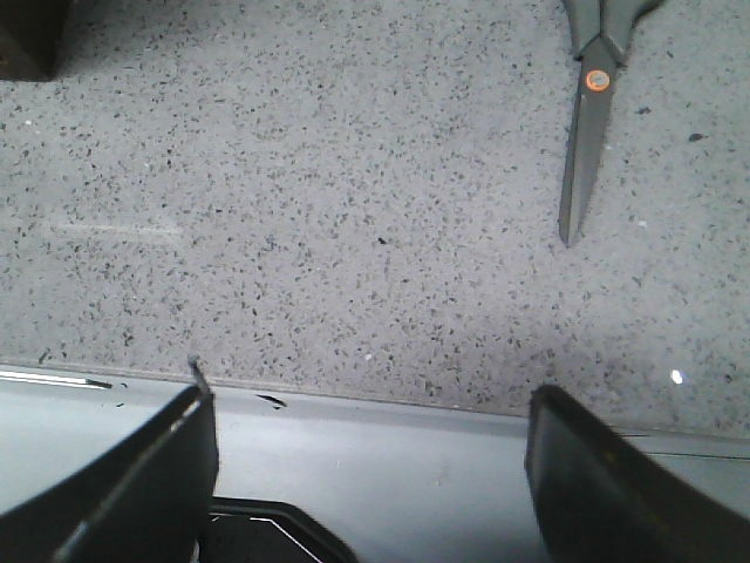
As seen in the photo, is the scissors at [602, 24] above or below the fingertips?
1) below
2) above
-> 2
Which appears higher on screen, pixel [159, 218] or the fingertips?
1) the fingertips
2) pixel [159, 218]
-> 2
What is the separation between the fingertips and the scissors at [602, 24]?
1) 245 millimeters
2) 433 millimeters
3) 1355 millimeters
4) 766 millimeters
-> 1
